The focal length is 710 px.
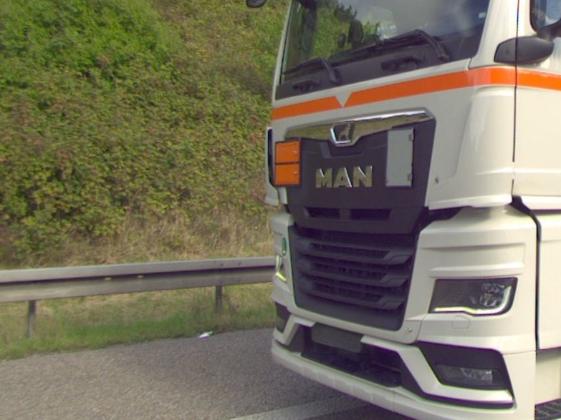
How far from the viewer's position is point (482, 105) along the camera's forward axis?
332cm

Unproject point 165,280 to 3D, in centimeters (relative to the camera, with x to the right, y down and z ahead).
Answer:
(-122, 75, 831)

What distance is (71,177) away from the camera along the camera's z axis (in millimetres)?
11570

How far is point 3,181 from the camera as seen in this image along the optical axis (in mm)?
11045

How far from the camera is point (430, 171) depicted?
3616mm

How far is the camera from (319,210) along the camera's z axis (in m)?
4.66

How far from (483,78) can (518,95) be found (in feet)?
0.65

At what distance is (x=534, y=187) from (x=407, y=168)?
0.69 metres

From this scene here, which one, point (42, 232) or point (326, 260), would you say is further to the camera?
point (42, 232)

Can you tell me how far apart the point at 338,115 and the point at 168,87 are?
10.7m

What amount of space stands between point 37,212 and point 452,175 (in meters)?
9.01

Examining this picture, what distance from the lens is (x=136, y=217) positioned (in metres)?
12.3

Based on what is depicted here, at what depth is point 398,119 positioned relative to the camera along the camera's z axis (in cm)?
366

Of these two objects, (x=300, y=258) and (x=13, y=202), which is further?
(x=13, y=202)

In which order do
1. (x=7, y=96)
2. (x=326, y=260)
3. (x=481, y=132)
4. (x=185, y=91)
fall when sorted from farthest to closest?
(x=185, y=91), (x=7, y=96), (x=326, y=260), (x=481, y=132)

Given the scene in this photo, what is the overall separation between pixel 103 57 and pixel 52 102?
1.49 metres

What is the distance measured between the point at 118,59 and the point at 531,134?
470 inches

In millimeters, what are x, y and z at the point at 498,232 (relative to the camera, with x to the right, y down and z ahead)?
(1041, 107, 3292)

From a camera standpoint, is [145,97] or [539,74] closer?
[539,74]

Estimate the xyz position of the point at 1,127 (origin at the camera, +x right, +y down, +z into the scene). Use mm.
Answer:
(-4042, -1208, 11677)

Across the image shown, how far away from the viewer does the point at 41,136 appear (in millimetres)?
11801

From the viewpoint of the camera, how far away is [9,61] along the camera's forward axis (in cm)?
1341

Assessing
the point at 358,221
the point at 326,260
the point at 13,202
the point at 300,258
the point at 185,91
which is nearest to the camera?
the point at 358,221
